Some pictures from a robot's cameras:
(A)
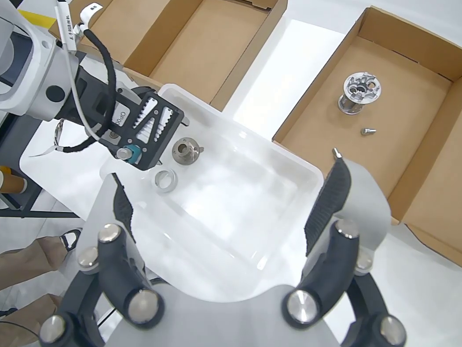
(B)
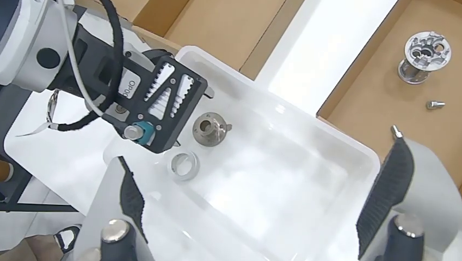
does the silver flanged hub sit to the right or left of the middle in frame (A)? right
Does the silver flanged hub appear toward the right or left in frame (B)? right
